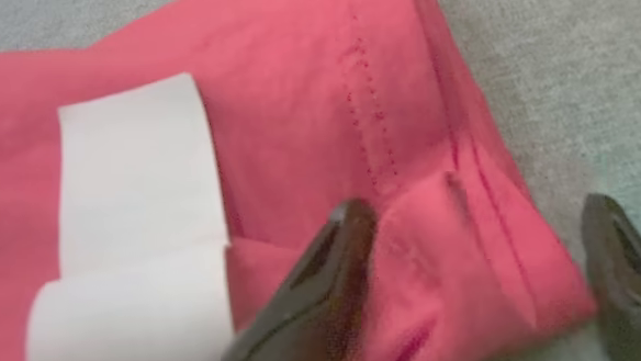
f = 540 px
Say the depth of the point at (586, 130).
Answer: 3.9 inches
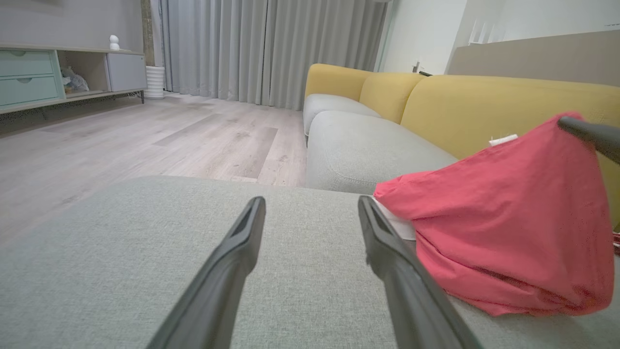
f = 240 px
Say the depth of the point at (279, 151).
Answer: 67.0 inches
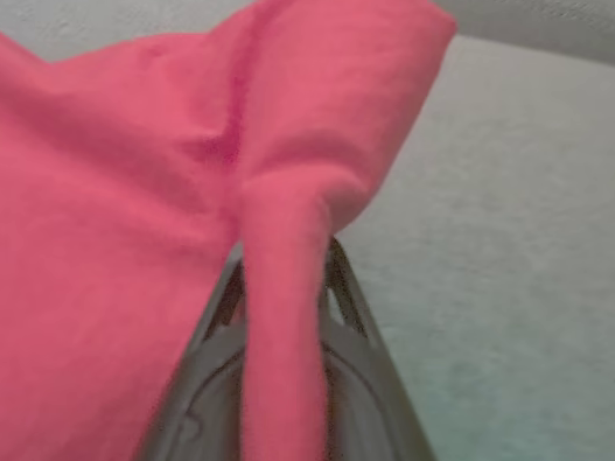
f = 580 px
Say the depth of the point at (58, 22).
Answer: 9.7 inches
